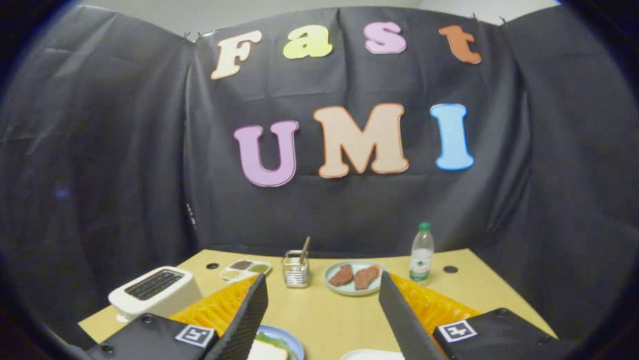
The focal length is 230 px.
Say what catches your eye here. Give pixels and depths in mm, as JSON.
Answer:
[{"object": "table", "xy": [321, 320], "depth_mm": 447}]

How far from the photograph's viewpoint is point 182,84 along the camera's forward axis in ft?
3.288

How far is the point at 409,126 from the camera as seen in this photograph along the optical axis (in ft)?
2.616

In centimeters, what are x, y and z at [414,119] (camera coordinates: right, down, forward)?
(36.1, -26.9, 79.0)

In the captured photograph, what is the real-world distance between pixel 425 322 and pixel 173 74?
4.660 feet

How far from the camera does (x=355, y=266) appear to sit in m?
0.721

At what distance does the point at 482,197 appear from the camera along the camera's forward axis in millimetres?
739

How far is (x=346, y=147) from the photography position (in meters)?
0.855

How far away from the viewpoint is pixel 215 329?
71 mm

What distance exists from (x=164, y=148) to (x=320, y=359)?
1.132m

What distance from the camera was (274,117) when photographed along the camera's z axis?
913 mm

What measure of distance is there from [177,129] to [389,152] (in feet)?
3.399

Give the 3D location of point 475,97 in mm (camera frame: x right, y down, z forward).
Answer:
(636, -401, 717)

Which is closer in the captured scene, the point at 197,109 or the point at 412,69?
the point at 412,69

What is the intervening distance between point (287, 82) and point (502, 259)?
1.293 m

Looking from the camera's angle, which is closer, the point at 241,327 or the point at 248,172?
the point at 241,327

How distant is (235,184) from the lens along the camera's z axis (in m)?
0.985

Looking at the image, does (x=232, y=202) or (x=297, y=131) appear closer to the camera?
(x=297, y=131)
